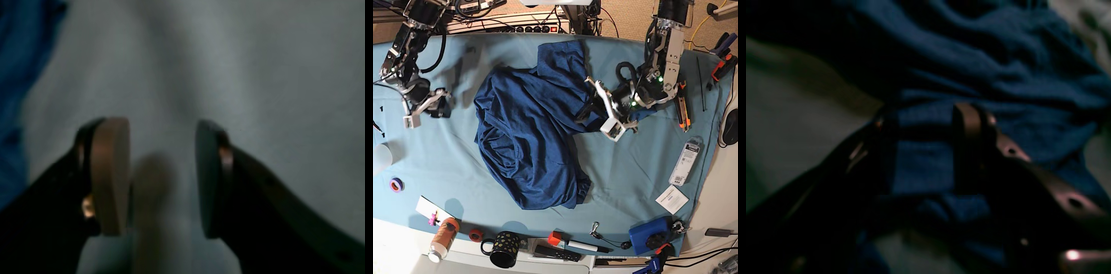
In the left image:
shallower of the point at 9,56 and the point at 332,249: The point at 332,249
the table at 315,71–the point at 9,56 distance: 17.7 cm
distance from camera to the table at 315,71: 15.1 cm
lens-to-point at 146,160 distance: 15.5 cm
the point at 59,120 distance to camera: 16.3 cm
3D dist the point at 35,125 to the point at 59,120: 1.6 cm
